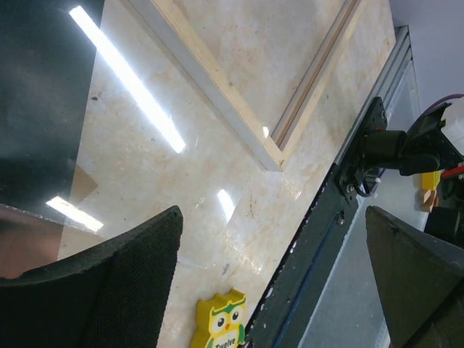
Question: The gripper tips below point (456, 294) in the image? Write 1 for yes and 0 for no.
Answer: 0

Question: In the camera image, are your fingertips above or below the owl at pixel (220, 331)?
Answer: above

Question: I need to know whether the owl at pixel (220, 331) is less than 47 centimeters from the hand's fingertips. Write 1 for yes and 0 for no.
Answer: 1

